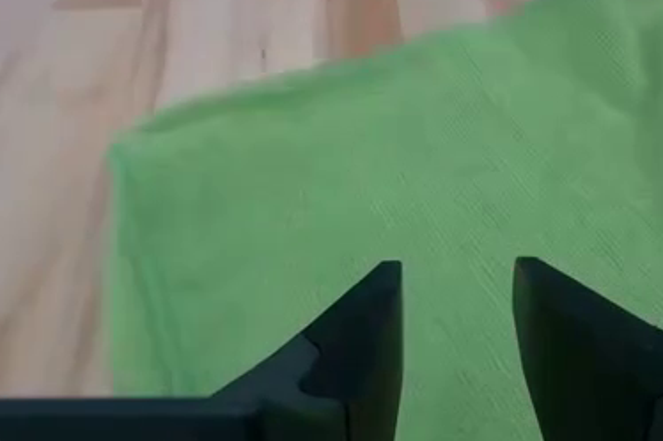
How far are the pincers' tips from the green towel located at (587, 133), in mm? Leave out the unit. 149
